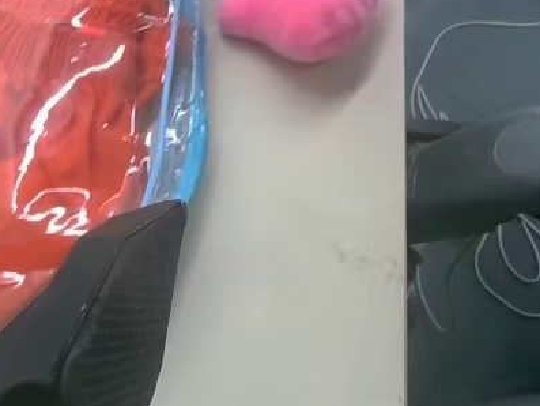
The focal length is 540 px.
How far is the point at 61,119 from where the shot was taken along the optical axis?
257 millimetres

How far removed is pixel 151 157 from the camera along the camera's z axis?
257 millimetres

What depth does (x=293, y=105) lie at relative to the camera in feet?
0.985

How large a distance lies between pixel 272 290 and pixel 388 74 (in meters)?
0.148

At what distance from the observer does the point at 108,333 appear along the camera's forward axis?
0.219 ft

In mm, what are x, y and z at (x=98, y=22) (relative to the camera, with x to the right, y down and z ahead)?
(-90, -95, 285)

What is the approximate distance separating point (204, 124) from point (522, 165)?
266mm

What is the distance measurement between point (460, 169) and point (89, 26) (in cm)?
31.2

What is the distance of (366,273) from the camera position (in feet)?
0.851

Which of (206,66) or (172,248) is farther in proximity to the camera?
(206,66)

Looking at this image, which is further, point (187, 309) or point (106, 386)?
point (187, 309)

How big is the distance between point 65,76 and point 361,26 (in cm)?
15.5

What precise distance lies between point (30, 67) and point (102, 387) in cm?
24.7

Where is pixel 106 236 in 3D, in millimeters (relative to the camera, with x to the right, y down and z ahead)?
(-23, 5, 79)

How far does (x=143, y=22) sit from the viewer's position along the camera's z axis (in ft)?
0.953

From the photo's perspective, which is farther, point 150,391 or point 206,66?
point 206,66

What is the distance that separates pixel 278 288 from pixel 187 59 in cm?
12.9

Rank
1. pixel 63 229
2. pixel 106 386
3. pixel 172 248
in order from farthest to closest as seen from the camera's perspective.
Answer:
1. pixel 63 229
2. pixel 172 248
3. pixel 106 386

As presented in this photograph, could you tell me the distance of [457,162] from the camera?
0.453 m

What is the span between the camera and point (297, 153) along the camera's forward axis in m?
0.287

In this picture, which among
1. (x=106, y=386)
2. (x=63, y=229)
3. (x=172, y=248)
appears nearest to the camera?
(x=106, y=386)

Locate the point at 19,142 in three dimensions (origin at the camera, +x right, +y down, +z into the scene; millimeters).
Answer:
(-114, -28, 251)

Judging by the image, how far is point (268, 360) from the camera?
0.240 metres
